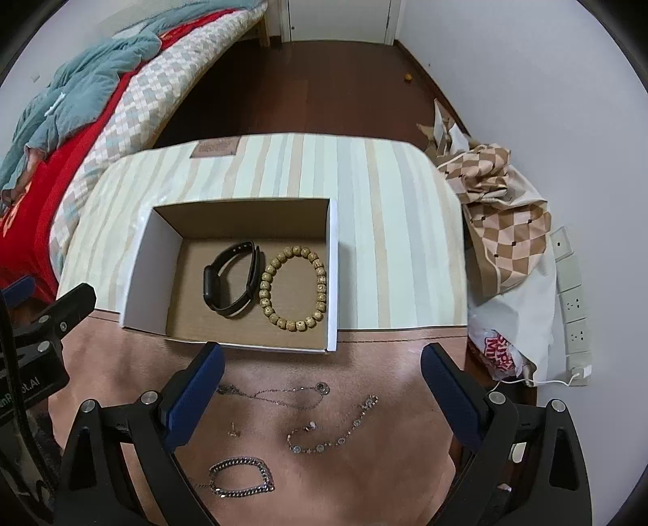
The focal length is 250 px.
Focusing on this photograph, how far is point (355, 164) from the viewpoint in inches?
11.56

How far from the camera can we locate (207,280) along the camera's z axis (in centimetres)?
21.0

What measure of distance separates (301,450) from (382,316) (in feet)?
0.503

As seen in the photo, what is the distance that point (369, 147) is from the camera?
0.994 feet

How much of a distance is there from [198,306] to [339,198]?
0.197 meters

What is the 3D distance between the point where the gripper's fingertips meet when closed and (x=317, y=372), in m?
0.104

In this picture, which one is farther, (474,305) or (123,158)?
(474,305)

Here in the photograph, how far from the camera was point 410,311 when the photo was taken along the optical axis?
0.778ft

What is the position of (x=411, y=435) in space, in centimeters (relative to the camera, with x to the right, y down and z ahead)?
(8.7, 15.8, 19.6)

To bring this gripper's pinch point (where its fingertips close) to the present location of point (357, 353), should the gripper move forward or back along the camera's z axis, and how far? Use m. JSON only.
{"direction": "forward", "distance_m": 0.095}

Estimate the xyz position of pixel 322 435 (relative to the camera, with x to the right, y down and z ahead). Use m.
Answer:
(-0.001, 0.150, 0.198)

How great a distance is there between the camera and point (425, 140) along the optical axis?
0.948 meters

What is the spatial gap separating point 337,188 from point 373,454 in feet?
0.955

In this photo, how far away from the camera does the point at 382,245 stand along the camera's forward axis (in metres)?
0.260

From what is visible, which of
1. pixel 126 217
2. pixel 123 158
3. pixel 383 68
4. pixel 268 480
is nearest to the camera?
pixel 268 480

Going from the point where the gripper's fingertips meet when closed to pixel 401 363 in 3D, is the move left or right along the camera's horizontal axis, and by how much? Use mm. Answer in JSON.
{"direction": "right", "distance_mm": 74}

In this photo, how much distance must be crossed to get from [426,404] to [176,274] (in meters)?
0.297

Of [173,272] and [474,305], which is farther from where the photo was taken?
[474,305]

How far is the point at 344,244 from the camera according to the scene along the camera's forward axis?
26.0 cm

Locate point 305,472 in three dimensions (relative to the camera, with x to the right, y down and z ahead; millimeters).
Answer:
(-17, 190, 183)

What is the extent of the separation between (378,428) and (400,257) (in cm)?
17.6

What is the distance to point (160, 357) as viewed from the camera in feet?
0.711

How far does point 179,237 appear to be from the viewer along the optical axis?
249 mm

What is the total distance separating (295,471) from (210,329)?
6.55 inches

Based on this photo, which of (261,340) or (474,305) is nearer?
(261,340)

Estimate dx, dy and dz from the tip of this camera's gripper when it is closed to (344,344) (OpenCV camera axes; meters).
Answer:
(0.020, 0.029, 0.098)

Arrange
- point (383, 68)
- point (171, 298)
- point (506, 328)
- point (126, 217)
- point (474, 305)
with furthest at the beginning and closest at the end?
point (383, 68), point (474, 305), point (506, 328), point (126, 217), point (171, 298)
